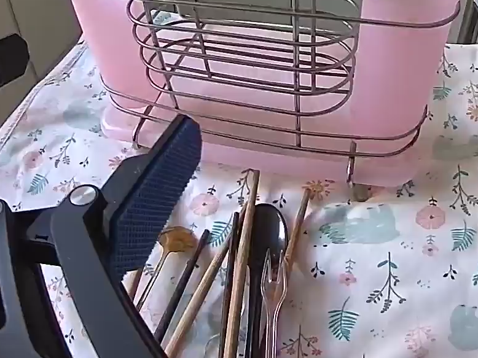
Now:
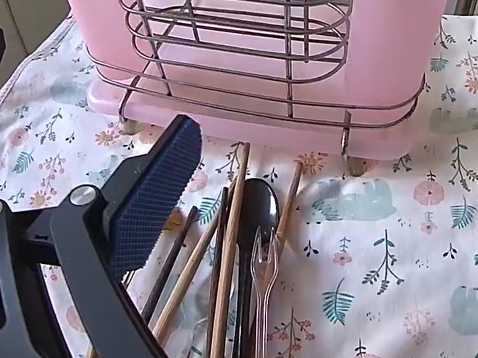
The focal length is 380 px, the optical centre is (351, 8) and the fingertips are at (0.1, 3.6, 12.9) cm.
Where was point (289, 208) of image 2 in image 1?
[297, 232]
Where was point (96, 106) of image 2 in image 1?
[109, 132]
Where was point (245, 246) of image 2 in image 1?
[255, 268]
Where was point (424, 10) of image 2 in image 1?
[423, 50]
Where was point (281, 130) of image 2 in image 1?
[290, 158]
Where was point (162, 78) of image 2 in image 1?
[175, 109]
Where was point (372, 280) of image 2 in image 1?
[376, 300]
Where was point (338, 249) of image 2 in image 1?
[343, 270]
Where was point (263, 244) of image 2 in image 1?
[273, 265]
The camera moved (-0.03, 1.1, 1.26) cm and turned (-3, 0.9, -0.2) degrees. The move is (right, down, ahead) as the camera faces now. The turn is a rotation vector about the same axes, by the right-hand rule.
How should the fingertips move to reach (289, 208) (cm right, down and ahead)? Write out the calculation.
Match in image 1: (297, 232)
Lens distortion: too large to triangulate
Depth by eye ≈ 22.3 cm
Right of the camera ≈ -4.1 cm
Down from the camera ≈ 13.2 cm
From the fingertips = (right, down, depth) − fingertips = (-4.1, 13.2, 22.3) − (0.1, 3.6, 12.9) = (-4.2, 9.6, 9.4) cm
If I closed now, would that point be between the fingertips? no
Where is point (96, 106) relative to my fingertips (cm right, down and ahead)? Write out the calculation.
Match in image 1: (109, 132)
Lens distortion: too large to triangulate
Depth by eye ≈ 25.1 cm
Right of the camera ≈ -20.9 cm
Down from the camera ≈ 8.0 cm
From the fingertips = (right, down, depth) − fingertips = (-20.9, 8.0, 25.1) − (0.1, 3.6, 12.9) = (-21.0, 4.4, 12.2) cm
If I closed now, would that point be between the fingertips? no
